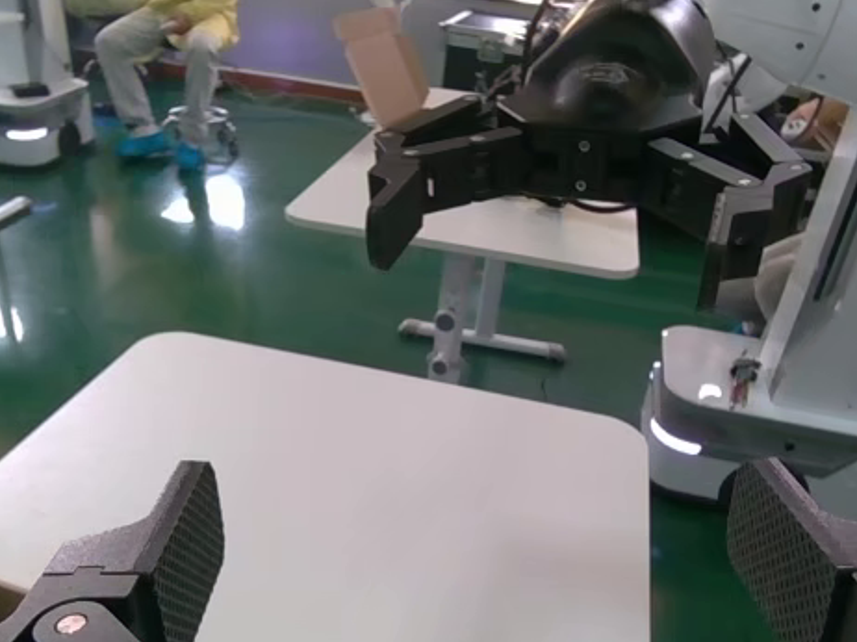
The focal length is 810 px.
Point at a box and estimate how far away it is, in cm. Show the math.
Pixel: (379, 51)
Endpoints: (354, 76), (414, 49)
Size in pixels = √((414 - 354)² + (76 - 49)²) = 66 px
True size ≈ 14.3 cm
Distance from the camera = focal length · true size / size in pixels = 810 · 14.3 / 66 = 175.5 cm
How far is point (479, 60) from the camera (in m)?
4.057
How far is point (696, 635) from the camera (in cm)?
170.8
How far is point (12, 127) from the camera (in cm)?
342.0
